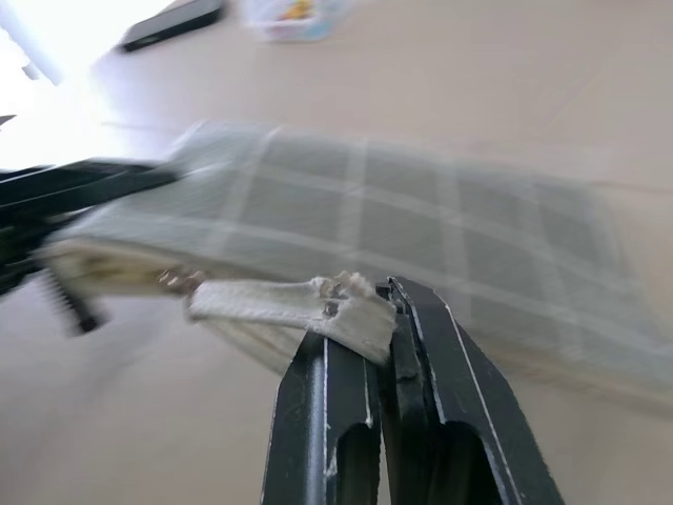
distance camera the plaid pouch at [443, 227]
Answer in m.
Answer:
0.170
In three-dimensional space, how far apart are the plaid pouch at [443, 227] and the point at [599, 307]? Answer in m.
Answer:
0.078
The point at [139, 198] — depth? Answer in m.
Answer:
0.162
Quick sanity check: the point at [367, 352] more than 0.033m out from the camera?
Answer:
yes
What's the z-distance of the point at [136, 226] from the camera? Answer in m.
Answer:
0.150
